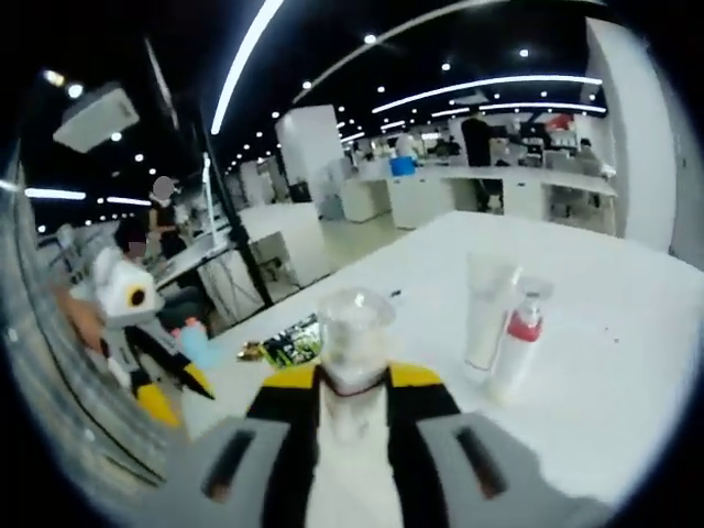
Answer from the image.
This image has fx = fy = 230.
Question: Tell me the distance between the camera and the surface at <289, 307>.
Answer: Estimated at 0.55 meters.

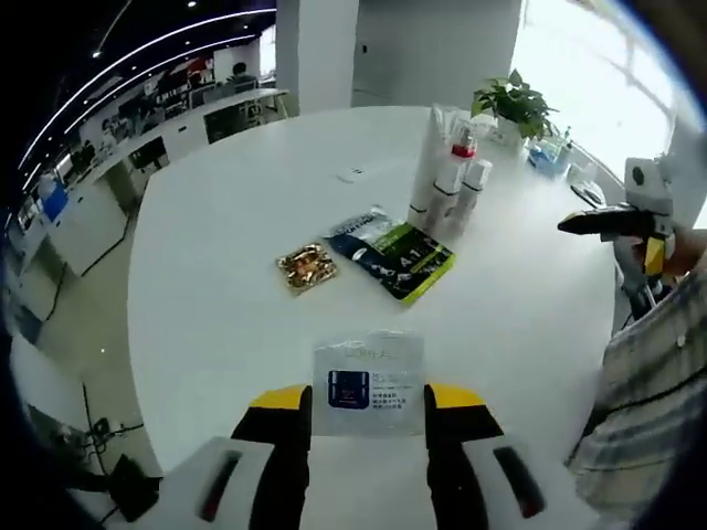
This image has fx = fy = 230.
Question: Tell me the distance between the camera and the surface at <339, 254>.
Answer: Estimated at 0.30 meters.

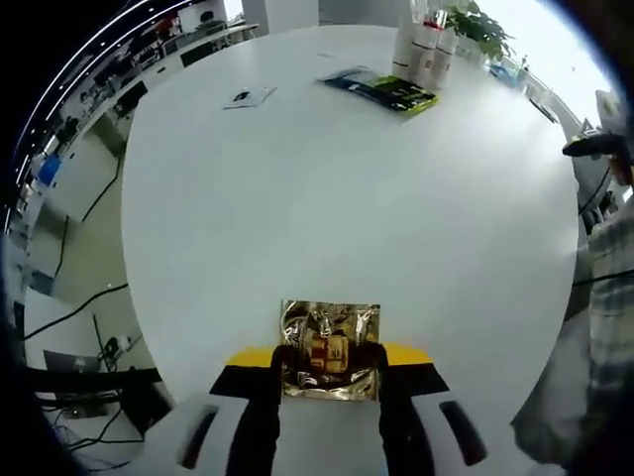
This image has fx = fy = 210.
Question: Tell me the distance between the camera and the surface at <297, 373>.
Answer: Estimated at 0.11 meters.

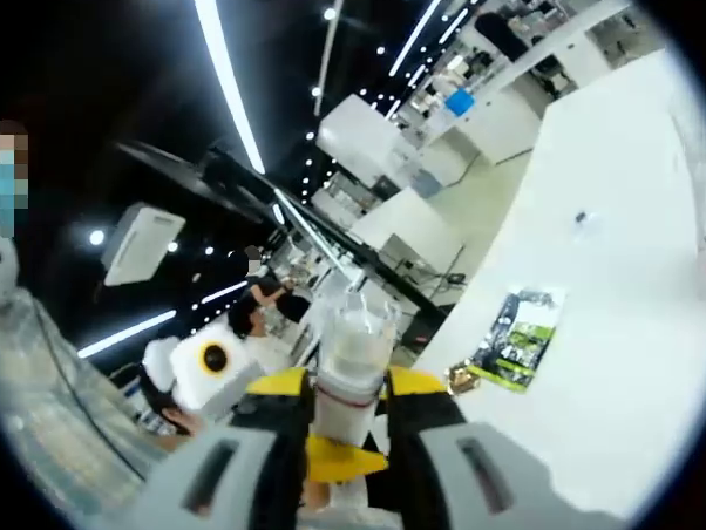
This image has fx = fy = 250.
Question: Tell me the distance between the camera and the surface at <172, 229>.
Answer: Estimated at 2.30 meters.

